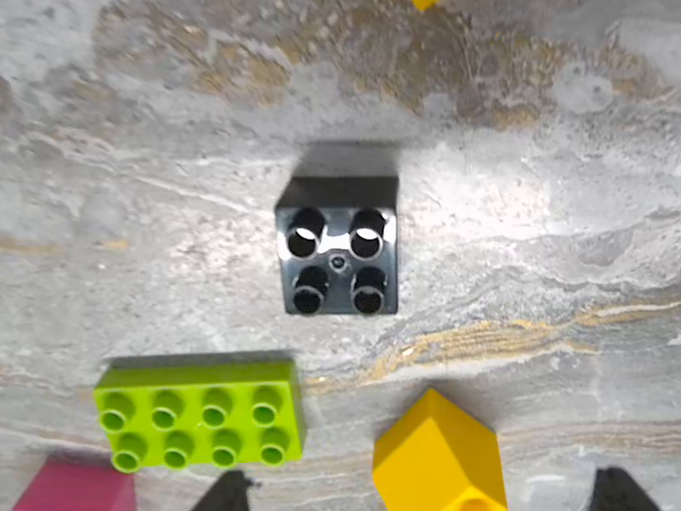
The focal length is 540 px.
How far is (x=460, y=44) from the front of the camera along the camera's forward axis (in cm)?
13.5

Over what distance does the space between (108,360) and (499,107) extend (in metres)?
0.149

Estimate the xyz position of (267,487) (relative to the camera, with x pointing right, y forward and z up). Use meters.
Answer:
(-0.025, 0.218, -0.079)

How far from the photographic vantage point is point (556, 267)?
0.525ft

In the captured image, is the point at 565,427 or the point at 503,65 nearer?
the point at 503,65

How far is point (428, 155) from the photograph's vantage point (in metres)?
0.151

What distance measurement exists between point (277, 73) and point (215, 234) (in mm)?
51

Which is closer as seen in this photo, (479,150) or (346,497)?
(479,150)

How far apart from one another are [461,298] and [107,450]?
0.458 ft

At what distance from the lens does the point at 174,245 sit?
0.176 m

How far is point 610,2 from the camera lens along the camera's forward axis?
0.408 feet

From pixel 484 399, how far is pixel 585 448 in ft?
0.141

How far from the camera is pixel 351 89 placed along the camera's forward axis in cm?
14.5

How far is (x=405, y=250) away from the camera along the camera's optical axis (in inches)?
6.50

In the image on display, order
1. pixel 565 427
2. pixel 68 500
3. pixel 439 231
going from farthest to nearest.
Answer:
pixel 68 500 > pixel 565 427 > pixel 439 231

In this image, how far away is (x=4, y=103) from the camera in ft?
0.531

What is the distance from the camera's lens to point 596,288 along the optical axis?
16.1cm

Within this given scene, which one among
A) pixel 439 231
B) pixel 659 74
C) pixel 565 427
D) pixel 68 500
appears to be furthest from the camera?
pixel 68 500

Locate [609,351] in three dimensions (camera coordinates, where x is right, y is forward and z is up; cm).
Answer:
(9.0, 17.1, -3.0)

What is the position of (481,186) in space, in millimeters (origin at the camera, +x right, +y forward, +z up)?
(42, 152, 19)

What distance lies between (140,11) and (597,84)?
0.400ft

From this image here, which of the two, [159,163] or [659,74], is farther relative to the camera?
[159,163]

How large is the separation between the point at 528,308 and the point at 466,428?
0.145 ft
